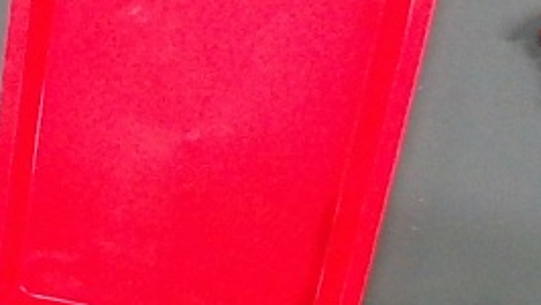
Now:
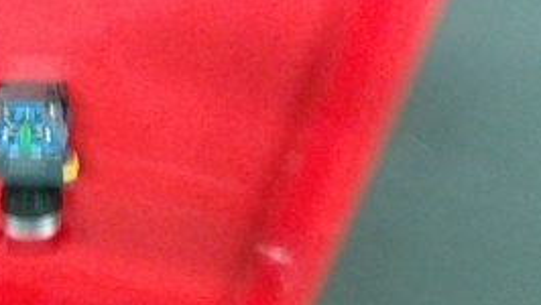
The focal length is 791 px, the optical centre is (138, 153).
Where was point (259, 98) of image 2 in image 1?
[306, 178]
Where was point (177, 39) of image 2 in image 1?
[248, 143]
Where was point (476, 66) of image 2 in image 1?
[454, 145]
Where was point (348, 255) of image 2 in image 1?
[386, 290]
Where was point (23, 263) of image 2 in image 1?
out of view
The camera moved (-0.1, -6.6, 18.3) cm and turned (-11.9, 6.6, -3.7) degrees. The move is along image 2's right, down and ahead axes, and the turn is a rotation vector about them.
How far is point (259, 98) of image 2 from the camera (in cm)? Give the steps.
In image 1: (306, 178)
Lens distortion: small
Corrected for the turn = (306, 178) rotated by (11.9, -6.6, 3.7) degrees = (217, 21)
Parallax in y = 21 - 98 = -77 px
Pixels from centre = 21 - 153 = -132 px
Depth = (focal length · move down - pixels from centre · move ahead) / parallax = (791 · (-6.6) - (-132) · 18.3) / (-77) = (-5220.6 - (-2415.6)) / (-77) = -2805 / (-77) = 36.4 cm
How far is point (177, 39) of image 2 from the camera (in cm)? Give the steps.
In image 1: (248, 143)
Lens distortion: small
Corrected for the turn = (248, 143) rotated by (11.9, -6.6, 3.7) degrees = (163, -19)
Parallax in y = -19 - 39 = -58 px
Pixels from centre = -19 - 153 = -172 px
Depth = (focal length · move down - pixels from centre · move ahead) / parallax = (791 · (-6.6) - (-172) · 18.3) / (-58) = (-5220.6 - (-3147.6)) / (-58) = -2073 / (-58) = 35.7 cm
